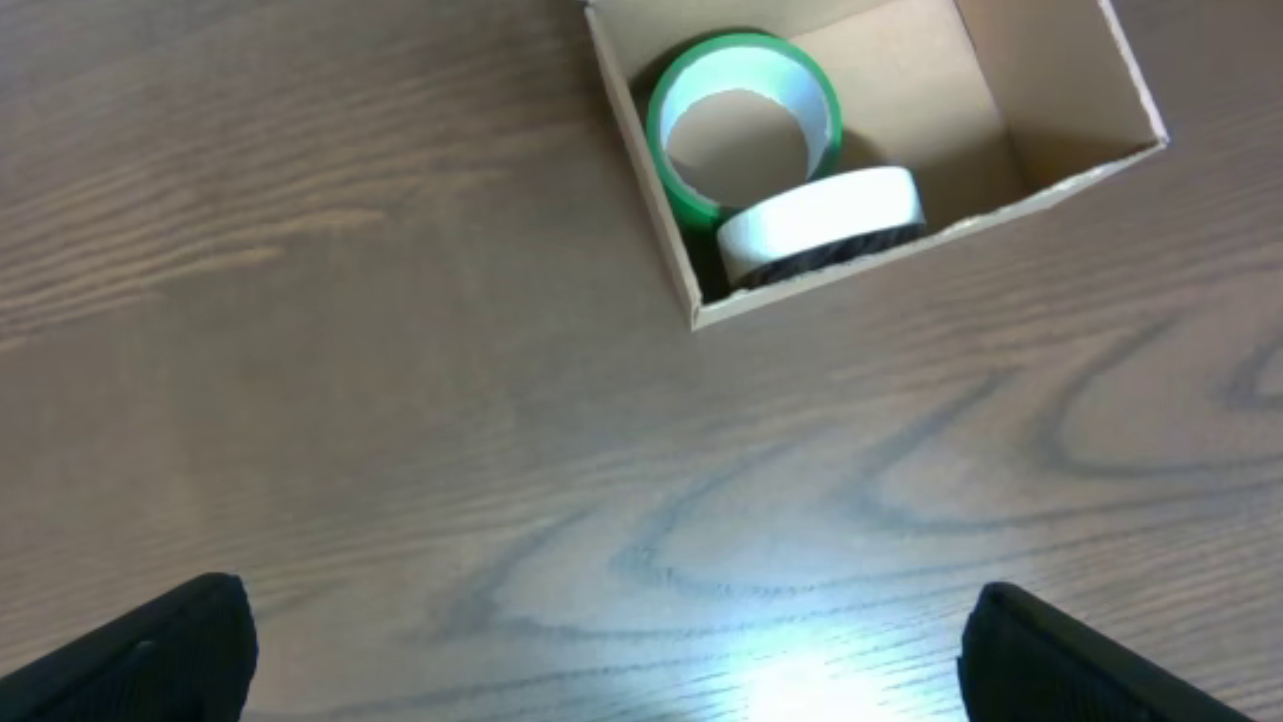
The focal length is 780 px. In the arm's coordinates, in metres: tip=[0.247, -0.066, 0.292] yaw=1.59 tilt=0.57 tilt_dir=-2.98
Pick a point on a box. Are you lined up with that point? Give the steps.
Box: at (946, 13)
Spot straight below the gripper: (651, 477)
Error right in the image: about 0.155 m
Error up in the image: about 0.241 m
Image right, in the arm's axes = (cos(yaw), sin(yaw)) = (cos(1.59), sin(1.59)) = (-0.019, 1.000)
Image up, in the arm's axes = (-sin(yaw), cos(yaw)) = (-1.000, -0.019)
Move = error right * image right + error up * image up = 0.155 * (-0.019, 1.000) + 0.241 * (-1.000, -0.019) = (-0.244, 0.150) m
Target = tip + move = (0.247, -0.066) + (-0.244, 0.150) = (0.003, 0.084) m
Distance to move = sqrt((-0.244)^2 + 0.150^2) = 0.286 m
Lined up (within 0.02 m)? 0.286 >= 0.02, so no
